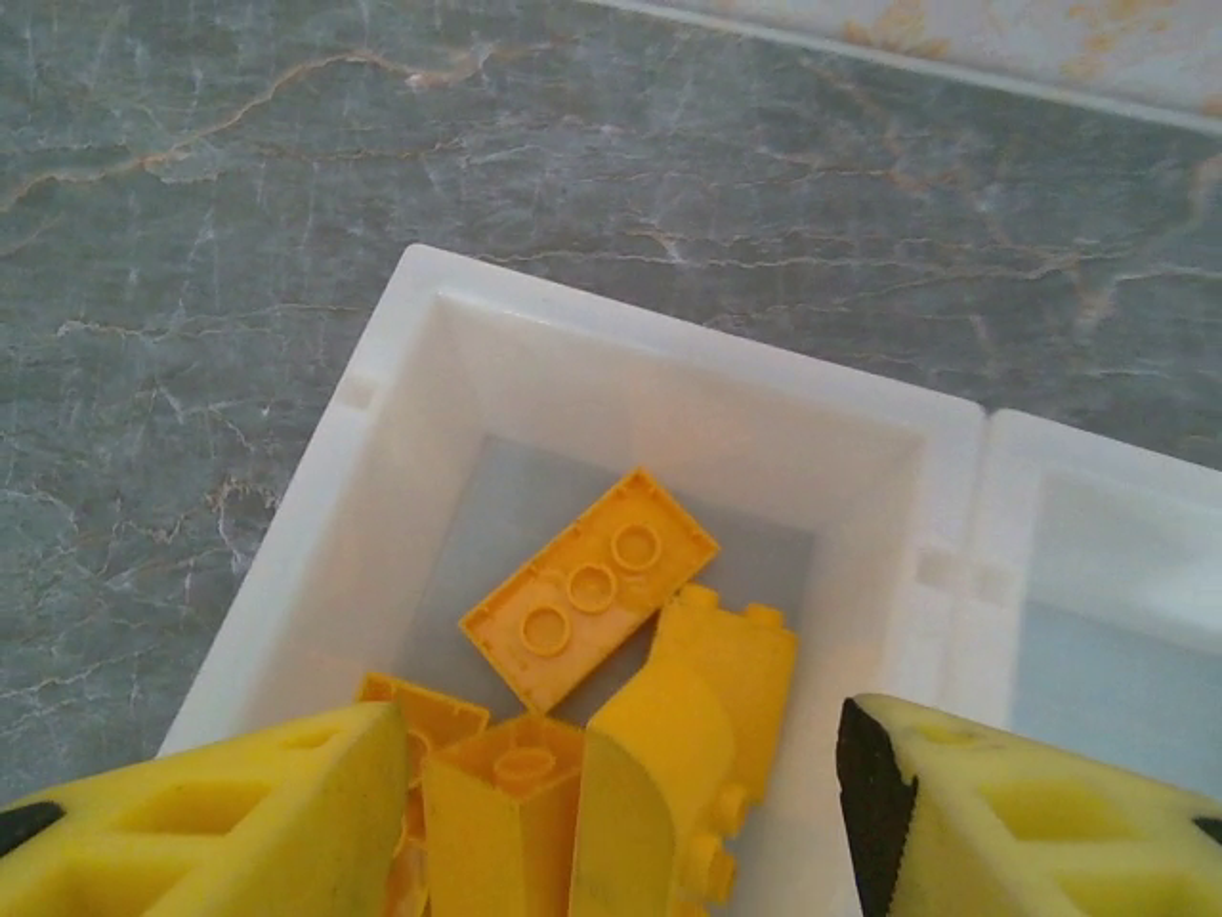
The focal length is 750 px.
Input: Suppose someone insists the yellow-orange lego at pixel column 663, row 797 is not farther from the camera than the glossy yellow-orange plastic brick at pixel column 608, row 572. Are they wrong or right?
Output: right
Input: Sorting items by how far they are from the camera, farthest first, does the yellow-orange lego at pixel column 663, row 797 come after the glossy yellow-orange plastic brick at pixel column 608, row 572?
Output: yes
